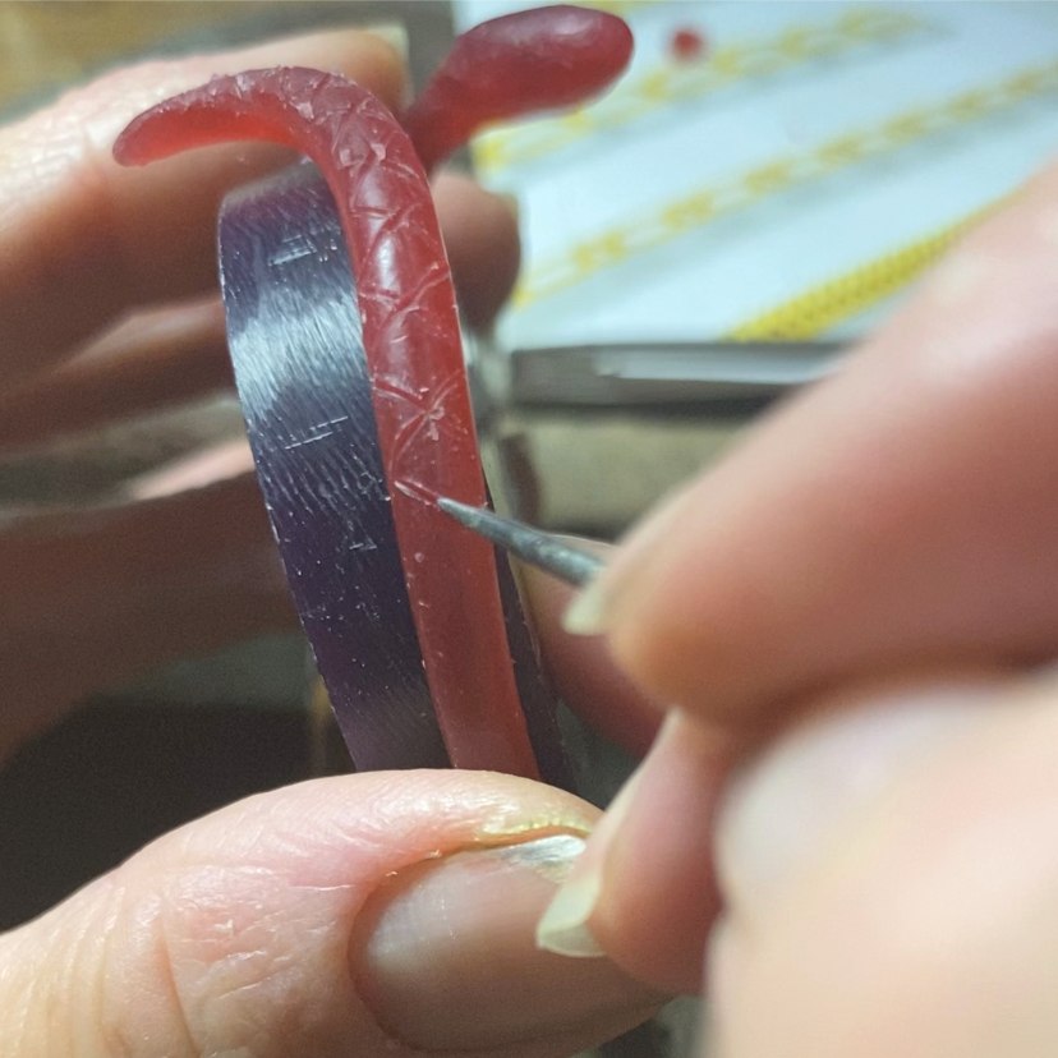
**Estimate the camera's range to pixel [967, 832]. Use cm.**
I'd say 5.0 centimetres.

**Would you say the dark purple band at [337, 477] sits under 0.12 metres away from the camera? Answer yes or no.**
Yes.

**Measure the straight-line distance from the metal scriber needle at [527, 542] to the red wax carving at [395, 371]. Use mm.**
Approximately 11 millimetres.

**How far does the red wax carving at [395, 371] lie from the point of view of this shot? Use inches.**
It's about 2.9 inches away.

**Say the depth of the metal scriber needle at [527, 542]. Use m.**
It's about 0.067 metres away.

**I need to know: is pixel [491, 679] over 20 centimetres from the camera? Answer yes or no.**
No.

